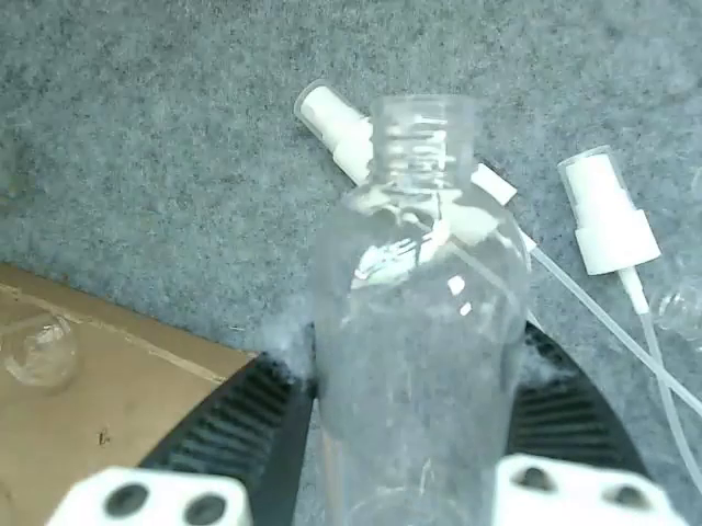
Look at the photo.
At what distance from the camera does pixel <173, 115> appear?
Answer:
It's 8.2 inches away.
At what distance from the camera does pixel <377, 477> appear?
Answer:
It's 4.0 inches away.
At what distance from the camera does pixel <586, 287> appear?
Answer:
It's 7.2 inches away.
